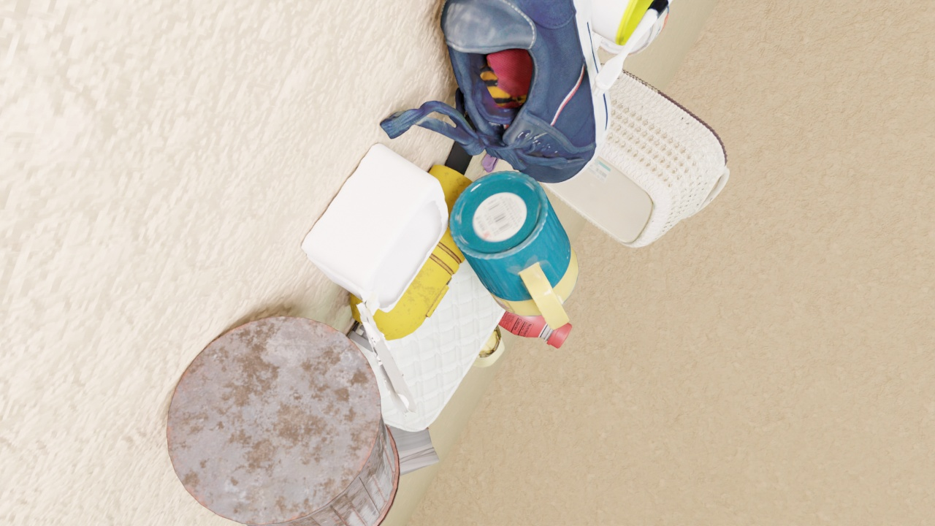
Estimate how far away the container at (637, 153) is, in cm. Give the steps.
Edges: (608, 94), (728, 178)
True size ≈ 20.0 cm
Size in the image = √((728 - 608)² + (178 - 94)²) = 146 px
Focal length ≈ 670 px
Distance from the camera = focal length × true size / size in the image = 670 × 20.0 / 146 = 91.8 cm
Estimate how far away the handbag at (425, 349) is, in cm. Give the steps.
Edges: (381, 407), (503, 310)
True size ≈ 15.7 cm
Size in the image = √((503 - 381)² + (407 - 310)²) = 156 px
Distance from the camera = focal length × true size / size in the image = 670 × 15.7 / 156 = 67.4 cm
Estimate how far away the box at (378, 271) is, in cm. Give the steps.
Edges: (429, 173), (393, 392)
True size ≈ 15.9 cm
Size in the image = √((429 - 393)² + (392 - 173)²) = 222 px
Distance from the camera = focal length × true size / size in the image = 670 × 15.9 / 222 = 48.0 cm
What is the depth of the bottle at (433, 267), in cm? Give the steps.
Edges: (470, 179), (378, 328)
True size ≈ 15.2 cm
Size in the image = √((470 - 378)² + (328 - 179)²) = 175 px
Distance from the camera = focal length × true size / size in the image = 670 × 15.2 / 175 = 58.2 cm
